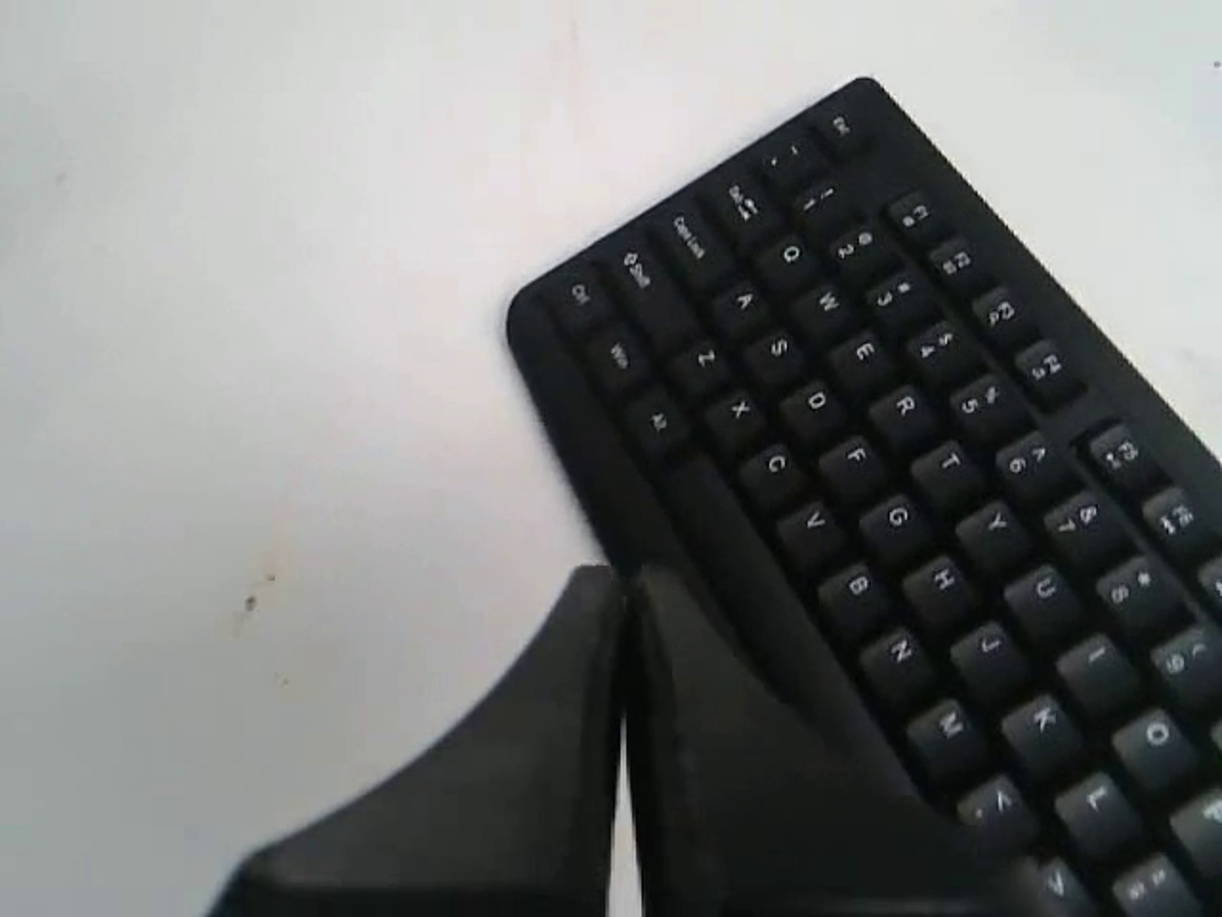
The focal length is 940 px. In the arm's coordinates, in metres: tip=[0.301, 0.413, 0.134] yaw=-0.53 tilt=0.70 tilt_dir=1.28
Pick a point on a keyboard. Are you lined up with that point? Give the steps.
Keyboard: pixel (825, 400)
Spot straight below the gripper: (703, 710)
Offset right in the picture ≈ 0.035 m
Offset up in the picture ≈ 0.082 m
Picture right, in the arm's axes = (cos(yaw), sin(yaw)) = (cos(-0.53), sin(-0.53)) = (0.863, -0.506)
Picture up, in the arm's axes = (-sin(yaw), cos(yaw)) = (0.506, 0.863)
Move = offset right × picture right + offset up × picture up = 0.035 × (0.863, -0.506) + 0.082 × (0.506, 0.863) = (0.072, 0.053) m
Target = tip + move = (0.301, 0.413) + (0.072, 0.053) = (0.373, 0.466) m
Distance to move = √(0.072² + 0.053²) = 0.089 m
Lined up (within 0.02 m)? 0.089 ≥ 0.02, so no
